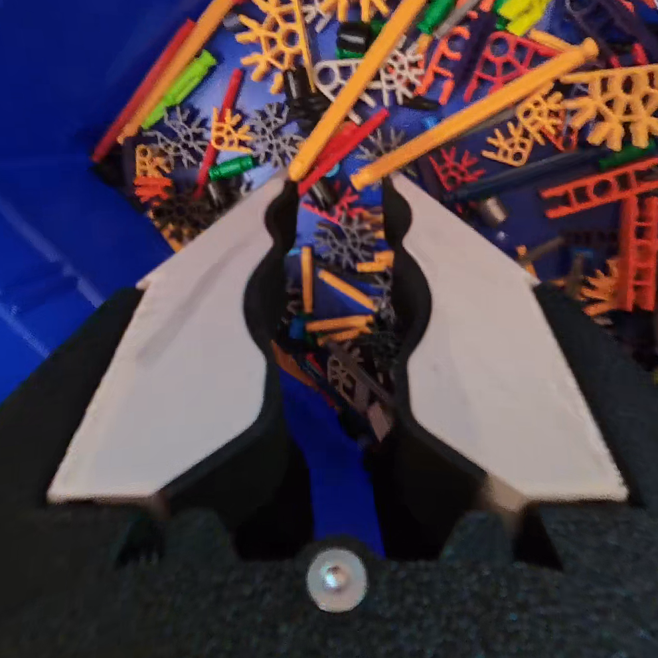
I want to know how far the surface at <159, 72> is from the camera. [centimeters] approx. 17.5 cm
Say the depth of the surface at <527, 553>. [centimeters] approx. 6.8 cm
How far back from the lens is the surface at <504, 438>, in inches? approx. 2.8 in
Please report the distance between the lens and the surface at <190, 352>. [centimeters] approx. 8.4 cm
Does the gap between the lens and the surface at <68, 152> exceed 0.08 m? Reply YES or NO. YES
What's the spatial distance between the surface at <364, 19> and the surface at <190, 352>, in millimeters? approx. 128 mm
